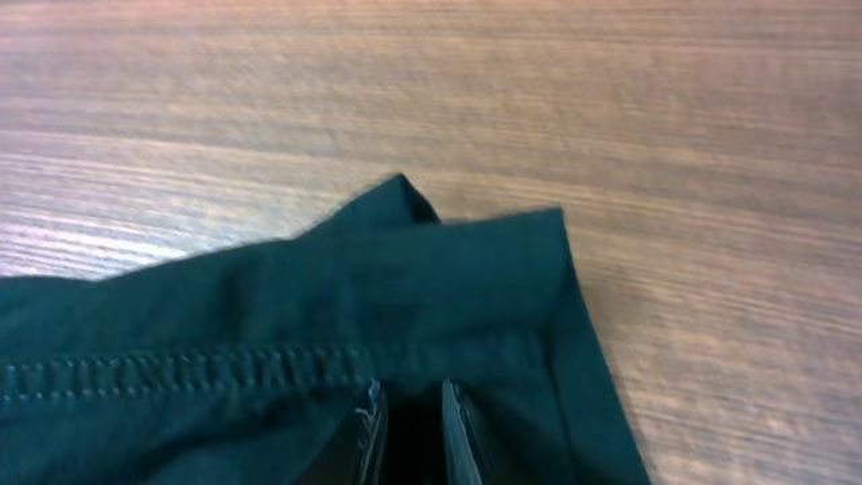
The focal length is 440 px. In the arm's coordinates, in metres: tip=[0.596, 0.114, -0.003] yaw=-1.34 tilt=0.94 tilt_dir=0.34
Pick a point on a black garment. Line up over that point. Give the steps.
Black garment: at (190, 365)
Going straight down, the gripper lands at: (434, 410)
Error right in the picture ≈ -0.070 m
Error up in the picture ≈ 0.012 m
Picture right, in the arm's axes = (cos(yaw), sin(yaw)) = (cos(-1.34), sin(-1.34)) = (0.229, -0.973)
Picture up, in the arm's axes = (-sin(yaw), cos(yaw)) = (0.973, 0.229)
Move = error right * picture right + error up * picture up = -0.070 * (0.229, -0.973) + 0.012 * (0.973, 0.229) = (-0.004, 0.071) m
Goal = tip + move = (0.596, 0.114) + (-0.004, 0.071) = (0.592, 0.185) m
Length of the move = sqrt((-0.004)^2 + 0.071^2) = 0.071 m
Lined up already (within 0.02 m)? 0.071 >= 0.02, so no
